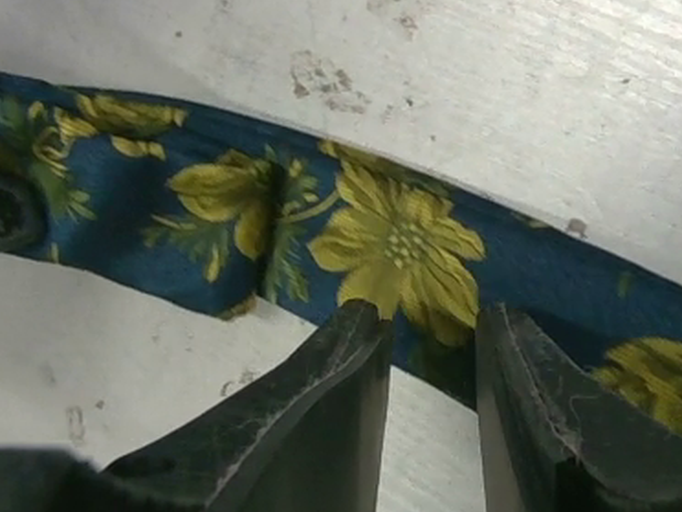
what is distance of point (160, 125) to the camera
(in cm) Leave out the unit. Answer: 18.7
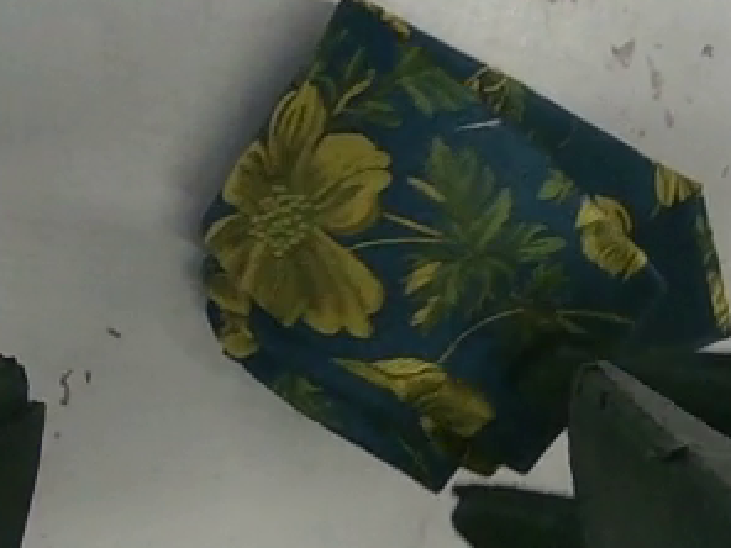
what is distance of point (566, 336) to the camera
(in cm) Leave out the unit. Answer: 21.8
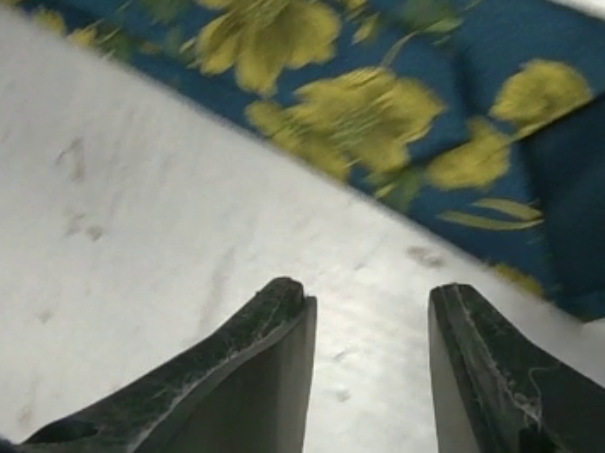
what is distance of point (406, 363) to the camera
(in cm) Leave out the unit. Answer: 19.8
